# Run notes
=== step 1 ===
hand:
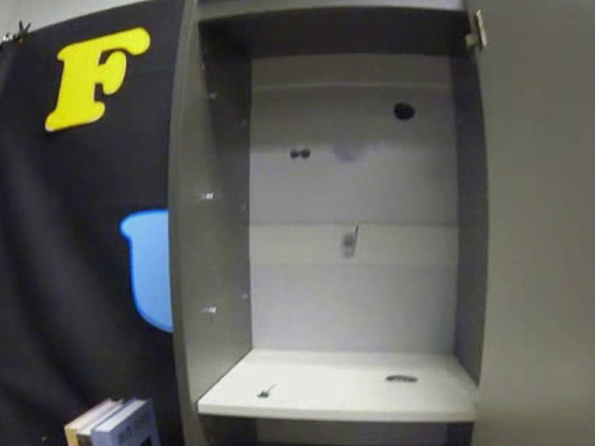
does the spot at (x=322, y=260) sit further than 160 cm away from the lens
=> no
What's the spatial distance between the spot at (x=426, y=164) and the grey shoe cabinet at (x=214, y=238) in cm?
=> 38.2
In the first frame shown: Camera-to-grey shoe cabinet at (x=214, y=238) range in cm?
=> 60.3
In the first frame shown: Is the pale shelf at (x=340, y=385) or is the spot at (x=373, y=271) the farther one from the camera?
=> spot at (x=373, y=271)
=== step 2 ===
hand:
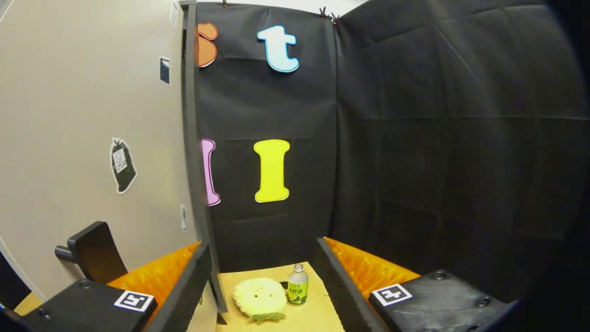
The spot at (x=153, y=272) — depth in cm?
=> 9.3
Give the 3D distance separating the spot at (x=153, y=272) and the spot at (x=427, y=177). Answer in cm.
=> 83.2
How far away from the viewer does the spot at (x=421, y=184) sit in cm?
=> 74.8
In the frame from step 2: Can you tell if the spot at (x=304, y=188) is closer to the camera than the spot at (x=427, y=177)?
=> no
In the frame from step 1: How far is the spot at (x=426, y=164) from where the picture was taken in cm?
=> 75.4
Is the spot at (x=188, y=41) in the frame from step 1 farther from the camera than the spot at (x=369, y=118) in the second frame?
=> no
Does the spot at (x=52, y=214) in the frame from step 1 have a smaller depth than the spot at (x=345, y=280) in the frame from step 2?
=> no
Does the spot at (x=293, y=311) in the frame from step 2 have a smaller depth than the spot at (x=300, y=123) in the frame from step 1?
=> yes
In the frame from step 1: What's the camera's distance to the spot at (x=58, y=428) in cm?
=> 81.7
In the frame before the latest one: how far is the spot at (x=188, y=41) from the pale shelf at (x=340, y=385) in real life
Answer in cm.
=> 53.7
